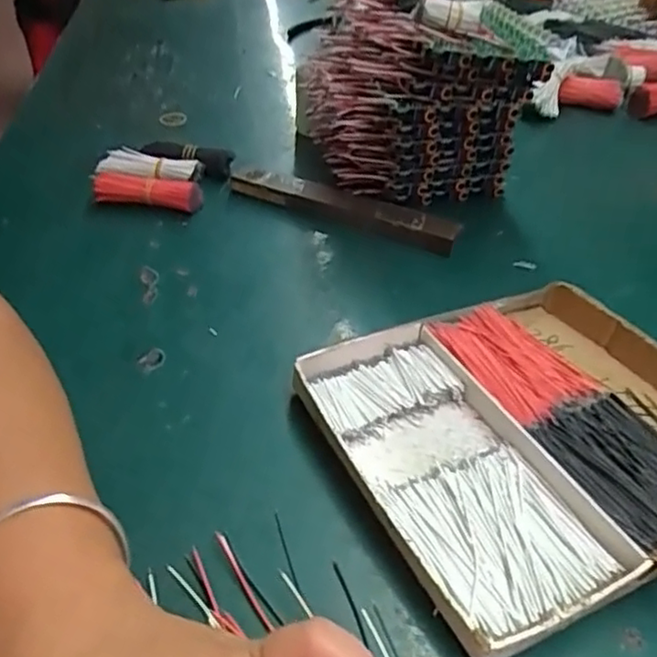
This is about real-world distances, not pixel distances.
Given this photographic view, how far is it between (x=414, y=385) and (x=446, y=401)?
0.021 metres

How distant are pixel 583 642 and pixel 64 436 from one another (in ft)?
0.799

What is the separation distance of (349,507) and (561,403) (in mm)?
138

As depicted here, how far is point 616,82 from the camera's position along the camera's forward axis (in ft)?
2.487

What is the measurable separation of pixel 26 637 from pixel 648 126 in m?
0.782

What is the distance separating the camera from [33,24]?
1.962 m

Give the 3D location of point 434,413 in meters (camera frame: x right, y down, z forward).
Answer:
(0.061, 0.049, 0.376)

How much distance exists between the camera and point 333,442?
34.1 cm

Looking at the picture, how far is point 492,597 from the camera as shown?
283 mm

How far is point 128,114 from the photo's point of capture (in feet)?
2.347

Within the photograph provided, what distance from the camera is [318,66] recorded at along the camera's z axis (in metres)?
0.589

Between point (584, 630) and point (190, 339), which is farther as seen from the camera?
point (190, 339)

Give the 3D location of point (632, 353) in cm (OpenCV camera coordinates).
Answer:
(18.9, 1.6, 40.3)

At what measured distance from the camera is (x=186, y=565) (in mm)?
299

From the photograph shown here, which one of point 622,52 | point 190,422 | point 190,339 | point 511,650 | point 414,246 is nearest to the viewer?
point 511,650

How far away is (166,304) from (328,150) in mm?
225

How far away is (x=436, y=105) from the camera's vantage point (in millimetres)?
508

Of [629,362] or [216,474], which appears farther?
[629,362]

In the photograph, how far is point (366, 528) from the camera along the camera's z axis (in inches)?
12.68

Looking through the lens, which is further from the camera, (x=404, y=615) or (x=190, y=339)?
(x=190, y=339)

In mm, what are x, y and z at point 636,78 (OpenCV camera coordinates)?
(367, -298, 773)

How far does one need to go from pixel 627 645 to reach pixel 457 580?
76 mm

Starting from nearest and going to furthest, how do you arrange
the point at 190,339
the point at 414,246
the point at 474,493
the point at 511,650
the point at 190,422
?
the point at 511,650, the point at 474,493, the point at 190,422, the point at 190,339, the point at 414,246
